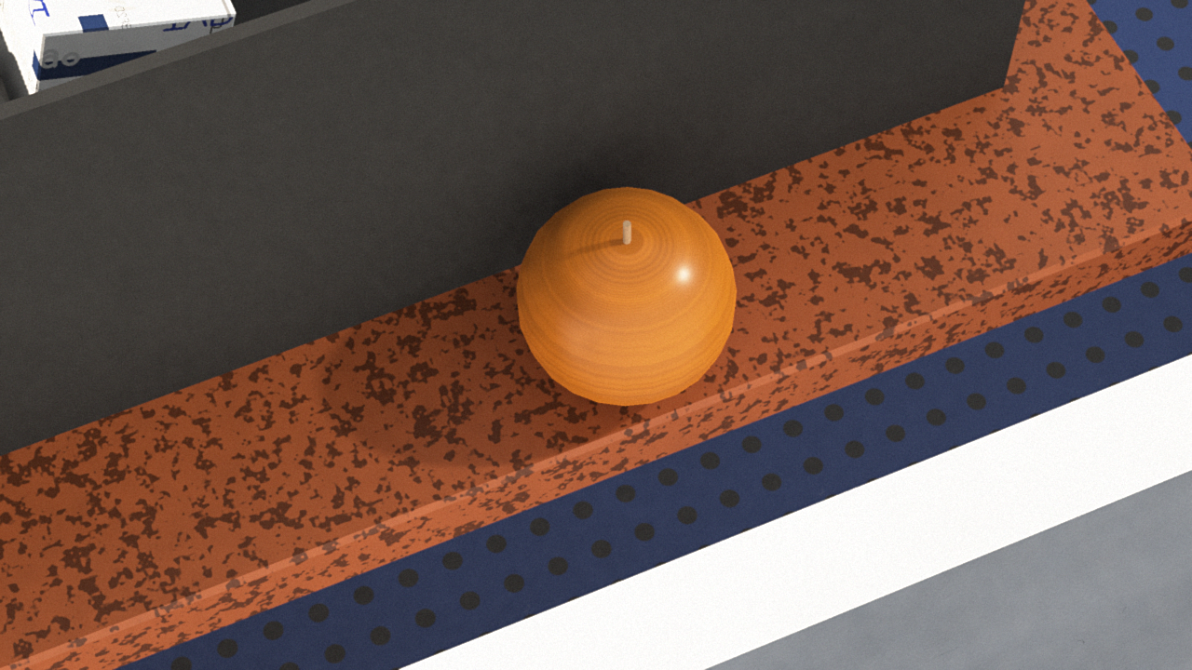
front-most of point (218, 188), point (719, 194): point (218, 188)
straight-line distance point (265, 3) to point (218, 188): 18.9 centimetres
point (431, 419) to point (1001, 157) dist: 23.6 centimetres
